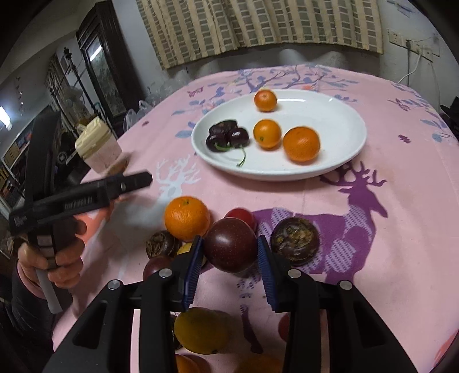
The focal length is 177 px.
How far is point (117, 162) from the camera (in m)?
0.296
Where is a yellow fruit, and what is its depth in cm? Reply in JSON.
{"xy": [200, 330], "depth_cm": 9.0}
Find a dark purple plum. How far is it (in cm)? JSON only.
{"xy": [231, 244], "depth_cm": 11.0}
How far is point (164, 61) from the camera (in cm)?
93.8
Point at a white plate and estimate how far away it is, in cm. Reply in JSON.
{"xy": [339, 120], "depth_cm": 22.6}
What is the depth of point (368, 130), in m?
0.208
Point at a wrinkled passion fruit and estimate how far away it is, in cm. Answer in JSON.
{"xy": [295, 239], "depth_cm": 12.8}
